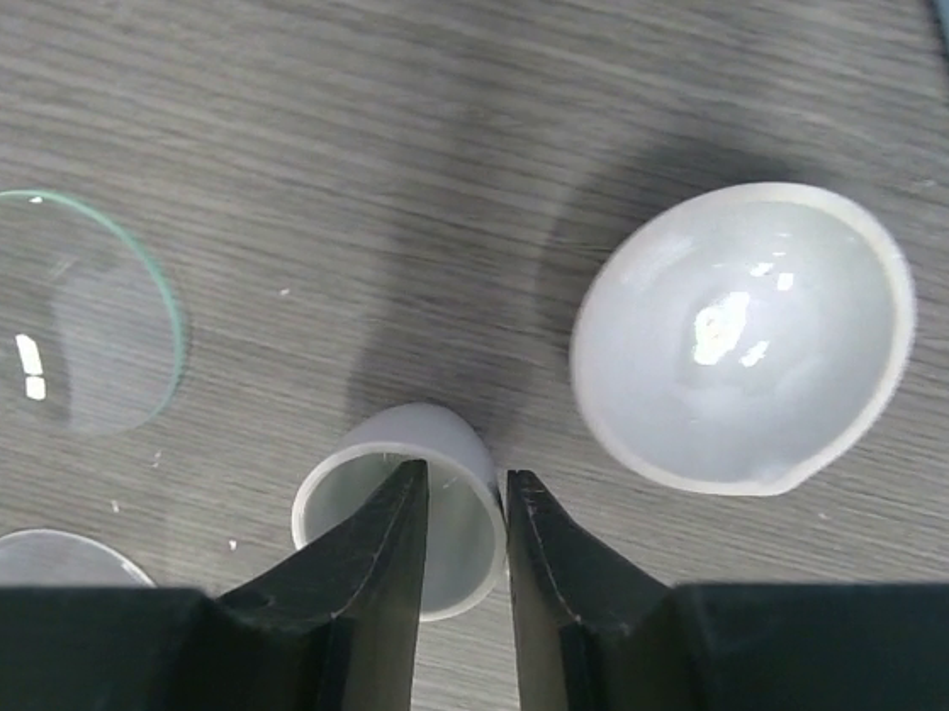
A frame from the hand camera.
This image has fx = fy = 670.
> Versus the small white cup at (467, 535), is the round white evaporating dish at (742, 338) further right or further left in the image?
A. right B. left
A
> Is the small white cup at (467, 535) down or up from the round white evaporating dish at (742, 338), going by the image?
A. up B. down
B
> If the gripper fingers can only open to 0.1 metres, is the round white evaporating dish at (742, 338) narrow enough to fit between them?
A. Yes B. No
A
